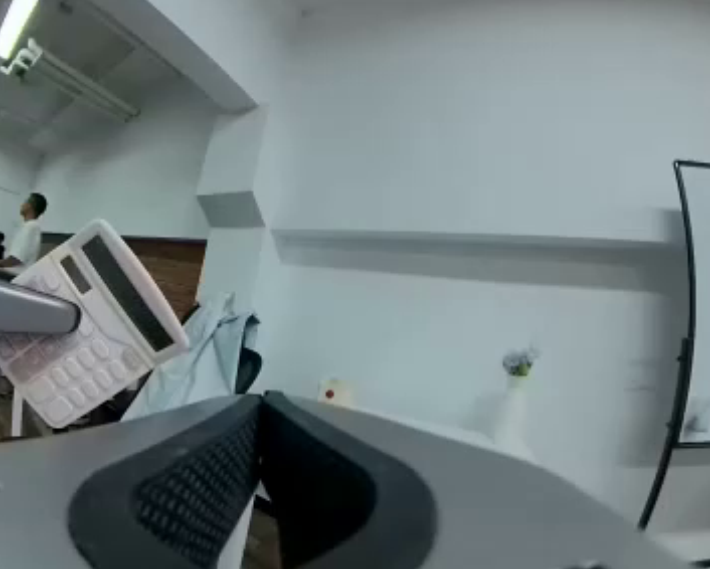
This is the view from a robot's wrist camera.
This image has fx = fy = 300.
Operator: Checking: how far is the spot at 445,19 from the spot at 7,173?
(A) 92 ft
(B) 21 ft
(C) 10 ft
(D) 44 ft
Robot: B
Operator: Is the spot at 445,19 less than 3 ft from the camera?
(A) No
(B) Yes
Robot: A
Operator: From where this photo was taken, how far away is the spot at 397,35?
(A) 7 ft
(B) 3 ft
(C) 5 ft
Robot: C
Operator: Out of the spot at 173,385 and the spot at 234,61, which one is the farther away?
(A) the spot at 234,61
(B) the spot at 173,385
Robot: A
